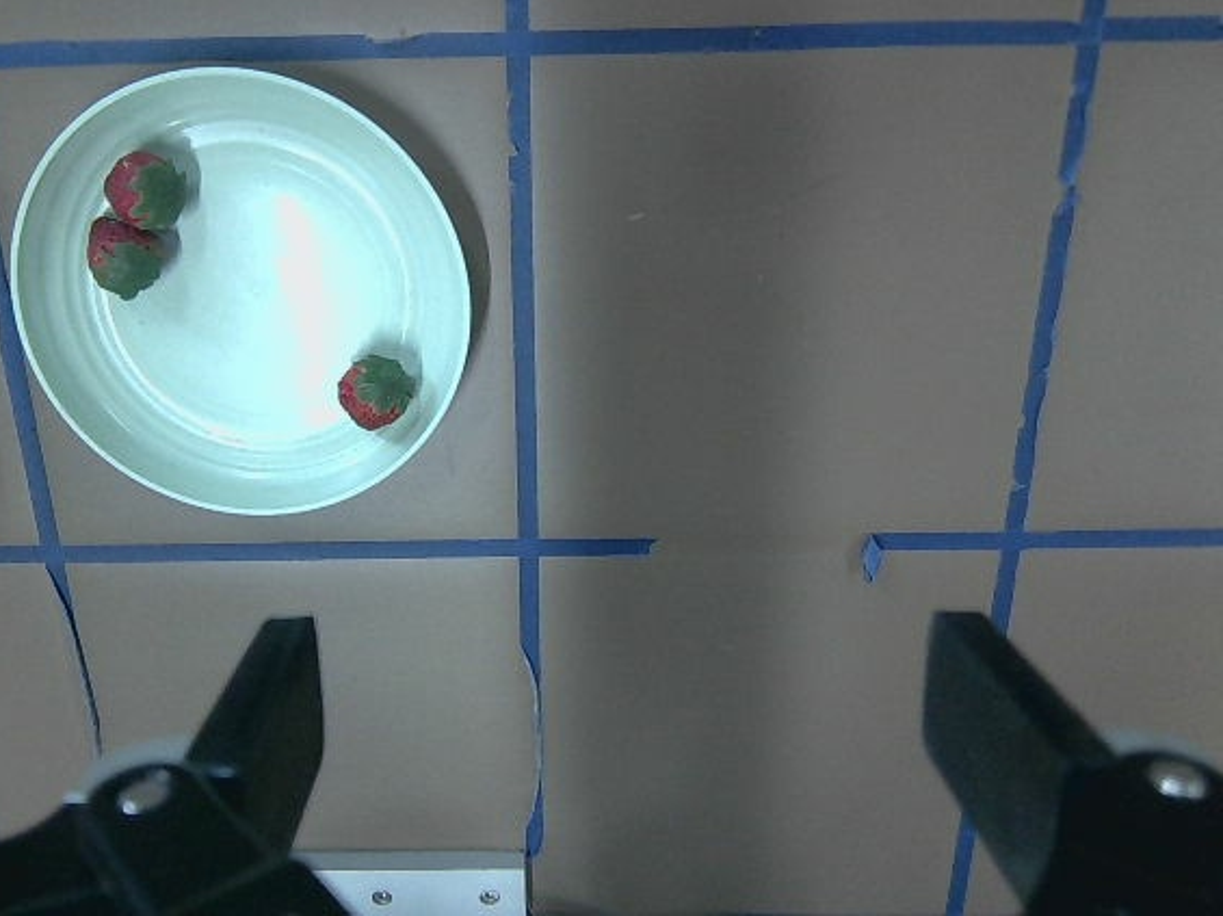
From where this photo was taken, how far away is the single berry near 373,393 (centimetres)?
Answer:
43.9 cm.
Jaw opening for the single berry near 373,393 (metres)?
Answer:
0.031 m.
